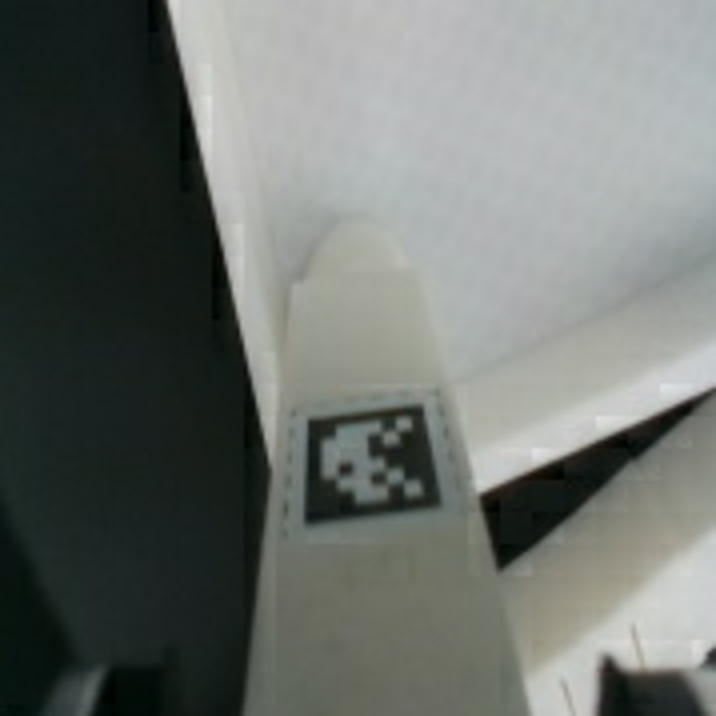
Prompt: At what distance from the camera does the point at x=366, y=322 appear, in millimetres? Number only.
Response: 126

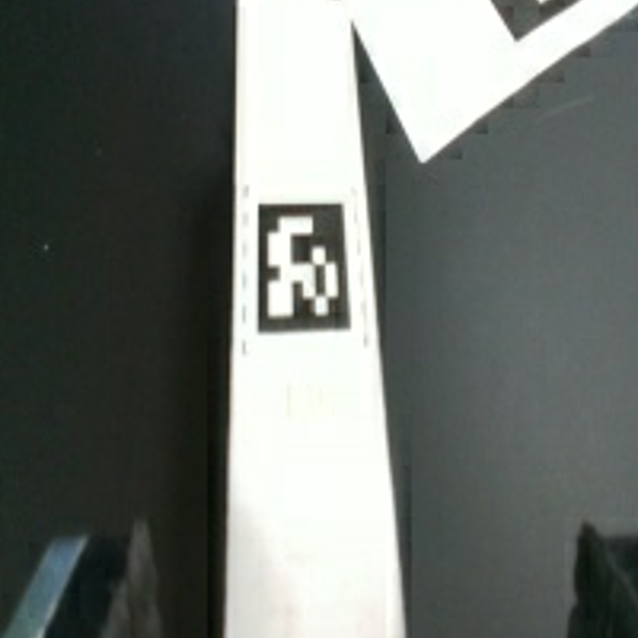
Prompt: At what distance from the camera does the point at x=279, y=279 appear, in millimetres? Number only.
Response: 110

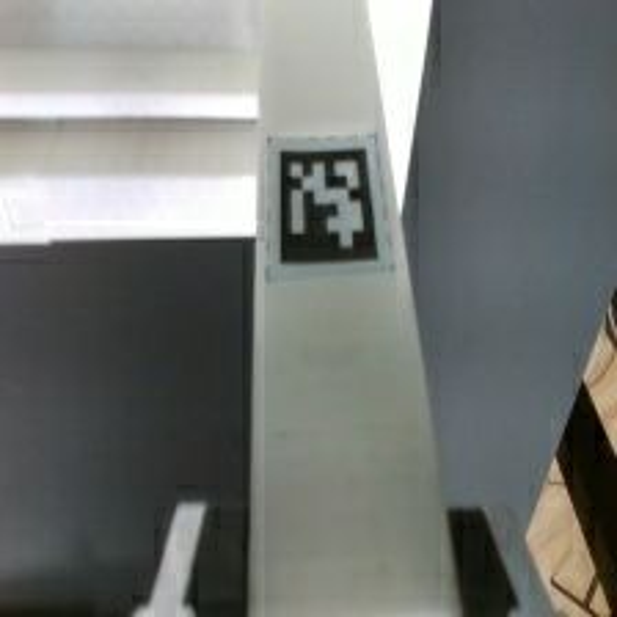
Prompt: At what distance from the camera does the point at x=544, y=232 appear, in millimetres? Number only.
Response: 275

